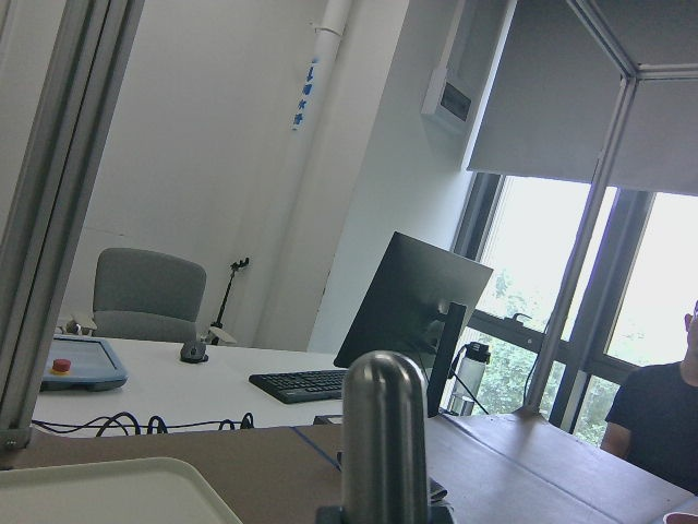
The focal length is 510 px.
The distance between the lens and the spot at pixel (80, 194) is 20in.
Between the spot at pixel (654, 437) and the spot at pixel (95, 38), the greater distance from the camera belongs to the spot at pixel (654, 437).
In this photo, of the spot at pixel (340, 281) and the spot at pixel (626, 109), the more distant one is the spot at pixel (340, 281).
Looking through the camera, the spot at pixel (407, 302) is about 46in away.
distance from the spot at pixel (71, 433) to the spot at pixel (654, 437) is roughly 68in
The spot at pixel (71, 433) appears at a camera distance of 30in.
